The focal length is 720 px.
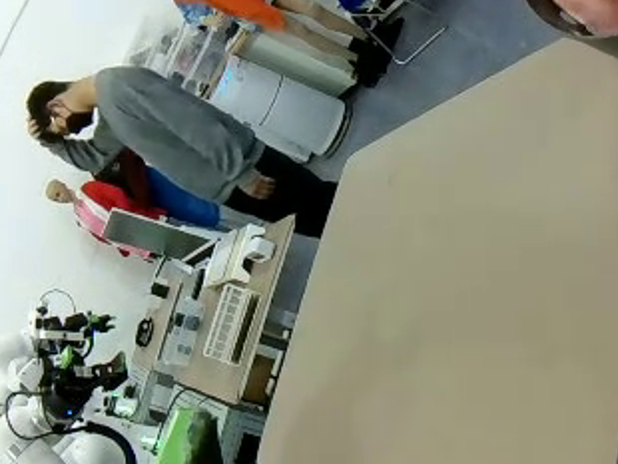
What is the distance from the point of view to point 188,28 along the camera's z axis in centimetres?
416.9

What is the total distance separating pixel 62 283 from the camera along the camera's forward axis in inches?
156.07

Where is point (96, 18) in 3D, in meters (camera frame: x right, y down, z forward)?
(-1.319, -1.289, 4.174)

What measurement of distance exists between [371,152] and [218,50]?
10.231ft

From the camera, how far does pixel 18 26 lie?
13.087 ft

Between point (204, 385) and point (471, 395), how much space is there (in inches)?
71.61

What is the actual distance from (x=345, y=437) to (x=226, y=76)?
3.466 meters

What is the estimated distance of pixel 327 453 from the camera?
0.966 metres

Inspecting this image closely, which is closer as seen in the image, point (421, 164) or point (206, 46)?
point (421, 164)

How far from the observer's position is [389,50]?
13.752ft

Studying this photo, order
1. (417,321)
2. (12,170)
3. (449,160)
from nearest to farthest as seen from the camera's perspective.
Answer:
(417,321) < (449,160) < (12,170)

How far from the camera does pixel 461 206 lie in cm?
87.1

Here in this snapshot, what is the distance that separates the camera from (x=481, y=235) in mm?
802

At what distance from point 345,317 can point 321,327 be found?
3.68 inches

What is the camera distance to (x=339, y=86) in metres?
4.243

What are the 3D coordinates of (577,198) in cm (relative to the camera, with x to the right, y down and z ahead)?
(25.4, -3.2, 65.3)

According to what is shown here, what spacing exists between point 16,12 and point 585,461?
4.270 meters

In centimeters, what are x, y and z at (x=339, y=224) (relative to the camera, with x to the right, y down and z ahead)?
(5.4, -1.4, 127.6)

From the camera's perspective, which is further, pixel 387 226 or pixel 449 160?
pixel 387 226

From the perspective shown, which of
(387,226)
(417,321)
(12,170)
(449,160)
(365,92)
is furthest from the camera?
(365,92)

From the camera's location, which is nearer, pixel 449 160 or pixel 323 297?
pixel 449 160

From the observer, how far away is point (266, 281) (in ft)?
7.525

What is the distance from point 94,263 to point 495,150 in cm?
353.9
